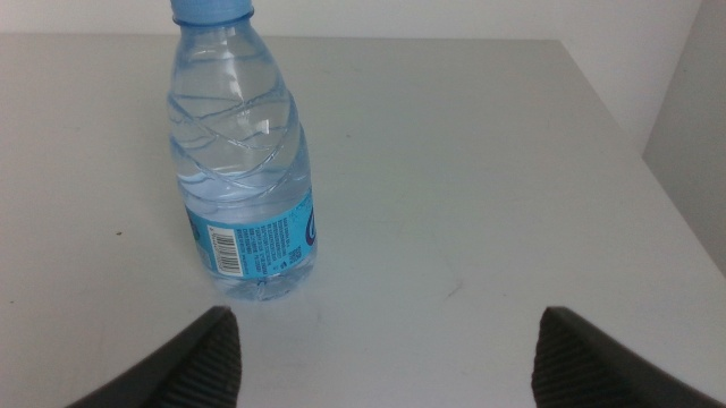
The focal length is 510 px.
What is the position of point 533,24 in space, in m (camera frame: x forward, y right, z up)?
(0.594, 0.205, 0.210)

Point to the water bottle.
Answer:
(241, 159)

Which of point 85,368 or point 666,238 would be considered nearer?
point 85,368

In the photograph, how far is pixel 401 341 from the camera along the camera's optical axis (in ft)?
0.863

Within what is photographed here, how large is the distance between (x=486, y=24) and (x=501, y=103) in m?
0.167

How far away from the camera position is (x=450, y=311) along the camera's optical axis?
27.9 cm

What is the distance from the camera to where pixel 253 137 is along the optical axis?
22.5 cm

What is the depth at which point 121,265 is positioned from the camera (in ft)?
1.007

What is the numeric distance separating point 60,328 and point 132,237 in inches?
2.89

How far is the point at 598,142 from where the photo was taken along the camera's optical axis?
1.380 ft

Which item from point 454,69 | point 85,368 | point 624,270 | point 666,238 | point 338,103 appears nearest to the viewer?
point 85,368

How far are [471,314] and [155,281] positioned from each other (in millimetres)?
179

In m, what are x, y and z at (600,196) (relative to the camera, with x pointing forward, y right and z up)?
(0.362, 0.172, 0.007)

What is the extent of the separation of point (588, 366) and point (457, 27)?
56.3cm

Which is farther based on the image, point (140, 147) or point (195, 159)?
point (140, 147)

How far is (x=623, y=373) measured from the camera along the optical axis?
0.085m

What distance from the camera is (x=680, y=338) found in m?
0.264

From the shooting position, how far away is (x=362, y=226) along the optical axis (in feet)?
1.101
